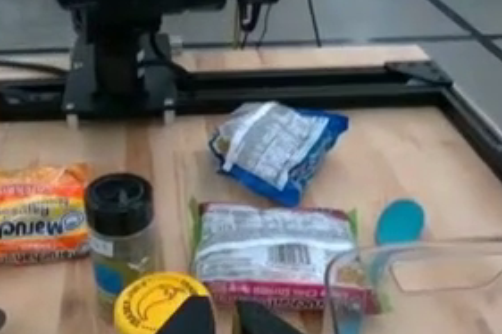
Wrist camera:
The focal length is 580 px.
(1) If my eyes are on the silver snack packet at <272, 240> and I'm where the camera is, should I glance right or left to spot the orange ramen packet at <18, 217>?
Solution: Left
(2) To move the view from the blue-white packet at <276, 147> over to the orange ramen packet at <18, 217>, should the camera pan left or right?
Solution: Left
